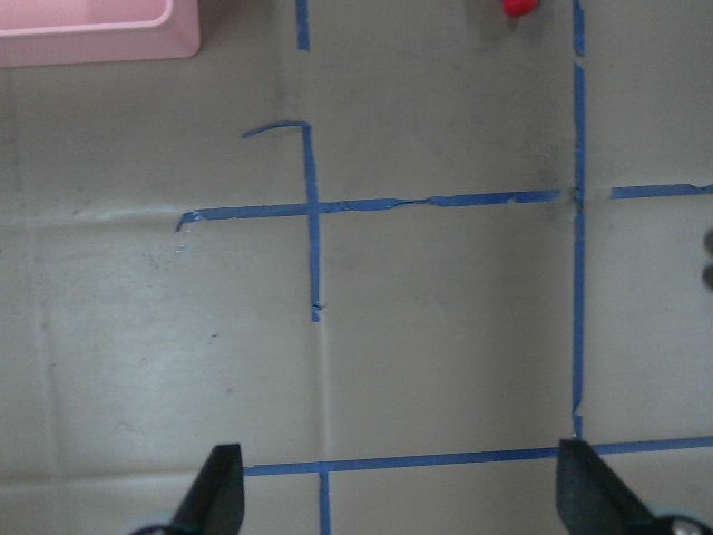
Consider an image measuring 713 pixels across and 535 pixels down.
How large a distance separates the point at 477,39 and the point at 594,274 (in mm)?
234

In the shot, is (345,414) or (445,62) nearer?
(445,62)

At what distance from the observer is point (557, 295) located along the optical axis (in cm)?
47.3

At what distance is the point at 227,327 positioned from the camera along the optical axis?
0.47 m

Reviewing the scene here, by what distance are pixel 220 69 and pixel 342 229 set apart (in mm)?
172

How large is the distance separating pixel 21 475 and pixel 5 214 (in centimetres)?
24.2

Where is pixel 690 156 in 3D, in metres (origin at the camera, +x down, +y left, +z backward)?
(-0.099, -0.296, -0.462)

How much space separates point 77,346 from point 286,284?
19.7 centimetres

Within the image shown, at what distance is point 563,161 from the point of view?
0.46m

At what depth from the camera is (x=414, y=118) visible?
17.84 inches

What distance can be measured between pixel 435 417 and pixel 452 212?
19.0cm

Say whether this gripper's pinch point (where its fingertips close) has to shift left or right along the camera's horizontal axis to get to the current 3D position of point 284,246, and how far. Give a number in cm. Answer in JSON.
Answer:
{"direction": "left", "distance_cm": 7.8}

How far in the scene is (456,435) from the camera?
1.592ft

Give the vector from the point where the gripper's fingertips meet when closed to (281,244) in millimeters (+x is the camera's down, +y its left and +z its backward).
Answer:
(-78, 81, -302)

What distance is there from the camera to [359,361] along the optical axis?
0.47m

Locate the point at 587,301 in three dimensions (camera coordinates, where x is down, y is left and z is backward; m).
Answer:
(0.031, -0.209, -0.474)

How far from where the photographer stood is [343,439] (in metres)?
0.48

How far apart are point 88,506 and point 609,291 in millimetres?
524

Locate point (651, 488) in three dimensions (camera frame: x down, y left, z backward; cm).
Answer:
(21.3, -28.1, -49.6)

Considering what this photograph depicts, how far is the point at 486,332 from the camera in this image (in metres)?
0.47

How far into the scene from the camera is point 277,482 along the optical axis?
48.6 centimetres

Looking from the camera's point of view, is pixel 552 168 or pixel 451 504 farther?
pixel 451 504

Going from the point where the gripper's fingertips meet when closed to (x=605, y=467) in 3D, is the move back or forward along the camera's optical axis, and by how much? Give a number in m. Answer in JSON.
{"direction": "back", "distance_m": 0.034}

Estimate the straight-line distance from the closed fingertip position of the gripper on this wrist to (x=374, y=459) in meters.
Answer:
0.35
